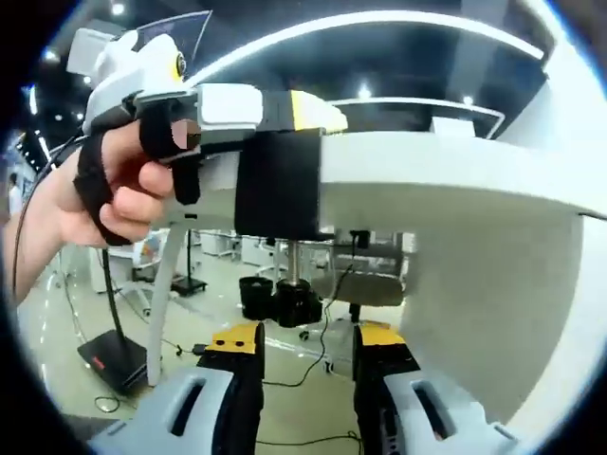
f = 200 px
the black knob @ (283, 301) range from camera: 11.4 cm
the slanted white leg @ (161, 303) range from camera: 51.6 cm
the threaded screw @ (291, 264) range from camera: 12.1 cm
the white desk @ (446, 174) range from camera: 6.9 cm
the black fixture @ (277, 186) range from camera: 9.6 cm
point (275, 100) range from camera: 9.1 cm
